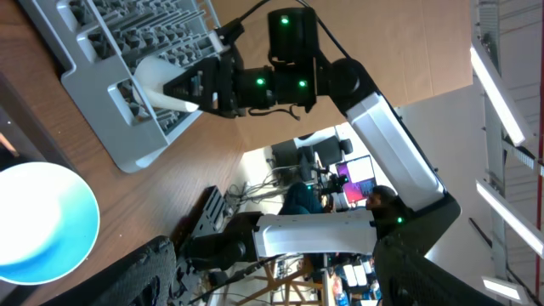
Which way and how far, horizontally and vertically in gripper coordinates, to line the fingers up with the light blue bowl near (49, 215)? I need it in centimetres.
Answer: 26.0 centimetres left, then 13.2 centimetres down
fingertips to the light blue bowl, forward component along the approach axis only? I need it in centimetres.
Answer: around 18.2 centimetres
